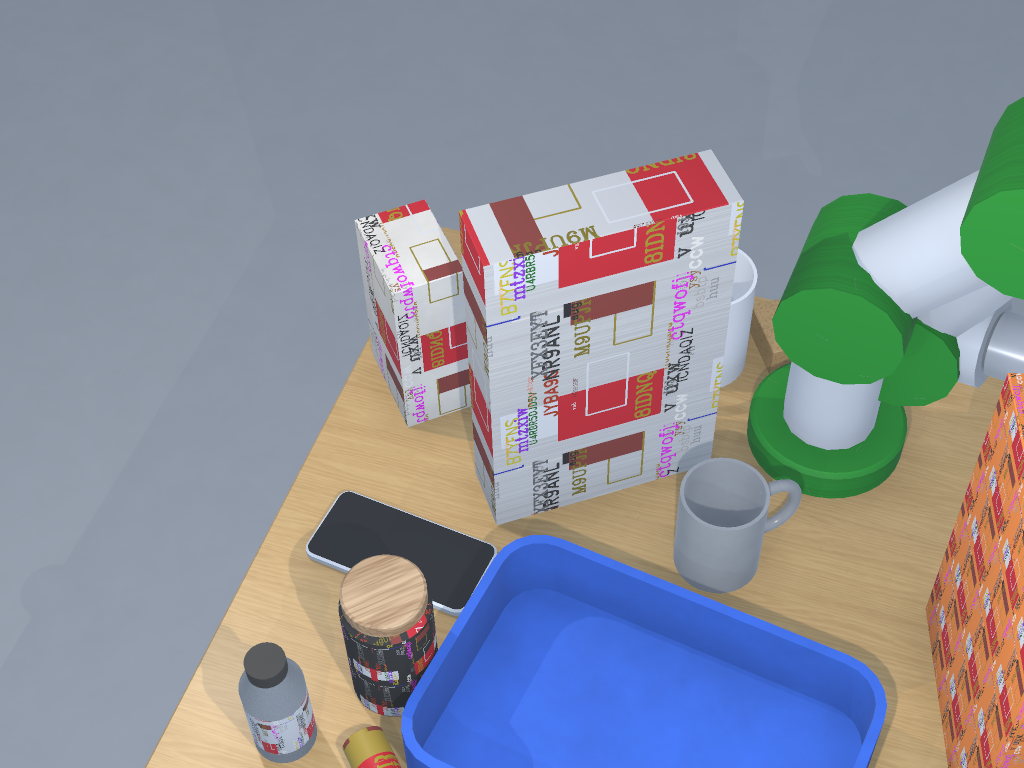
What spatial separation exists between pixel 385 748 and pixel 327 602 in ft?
0.519

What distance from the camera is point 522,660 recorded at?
3.979ft

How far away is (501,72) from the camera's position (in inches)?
106.17

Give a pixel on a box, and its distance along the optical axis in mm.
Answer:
[415, 311], 1262 mm

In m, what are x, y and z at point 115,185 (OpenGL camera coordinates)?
(-0.651, 0.326, -2.531)

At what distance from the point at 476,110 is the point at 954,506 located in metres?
1.512

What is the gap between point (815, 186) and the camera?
249.4 cm

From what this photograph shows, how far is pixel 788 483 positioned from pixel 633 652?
182 mm

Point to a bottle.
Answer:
(277, 704)

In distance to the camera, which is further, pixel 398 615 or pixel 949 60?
pixel 949 60

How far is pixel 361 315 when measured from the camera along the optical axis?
7.655ft

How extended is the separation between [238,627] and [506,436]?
0.267m

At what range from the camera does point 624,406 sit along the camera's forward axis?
123.2 centimetres

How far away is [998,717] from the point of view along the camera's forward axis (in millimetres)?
1015

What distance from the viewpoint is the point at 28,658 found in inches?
77.33

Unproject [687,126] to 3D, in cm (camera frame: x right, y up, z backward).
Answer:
(29.6, 43.4, -259.5)

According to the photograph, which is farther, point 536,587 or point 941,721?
point 536,587

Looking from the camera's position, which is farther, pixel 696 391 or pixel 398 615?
pixel 696 391

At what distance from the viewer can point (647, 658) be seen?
47.70 inches
